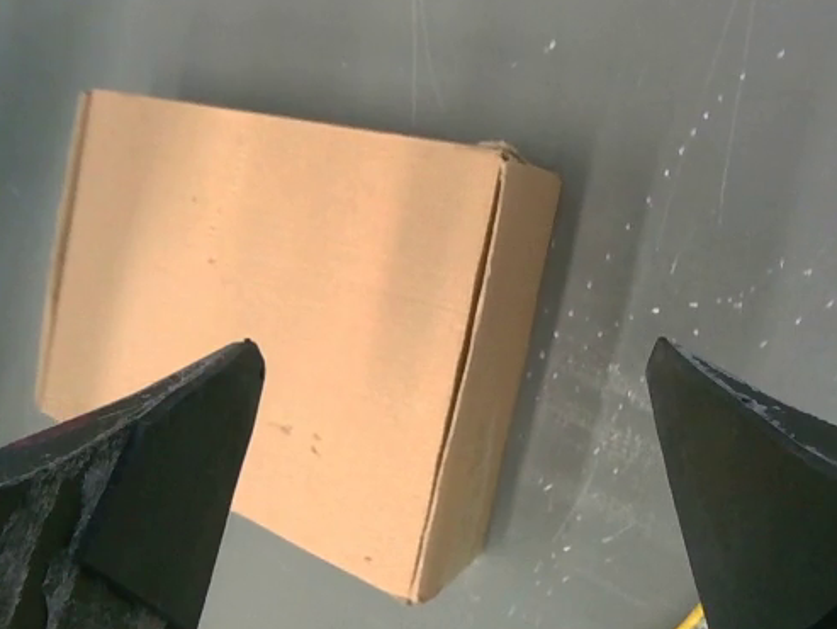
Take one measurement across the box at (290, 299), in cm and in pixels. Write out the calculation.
Physical size ≈ 18.1 cm
Opposite edges: (248, 517), (324, 125)
Size in the image = √((324 − 248)² + (517 − 125)²) = 399 px
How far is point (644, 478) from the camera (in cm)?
28.5
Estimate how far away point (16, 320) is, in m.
0.49
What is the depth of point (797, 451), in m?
0.09
